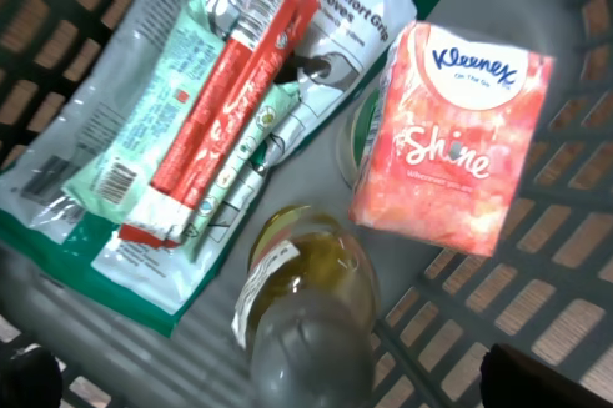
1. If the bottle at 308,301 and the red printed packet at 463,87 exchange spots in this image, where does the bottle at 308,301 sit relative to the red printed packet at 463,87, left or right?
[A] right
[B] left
A
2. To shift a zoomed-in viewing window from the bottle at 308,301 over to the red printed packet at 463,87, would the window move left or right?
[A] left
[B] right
B
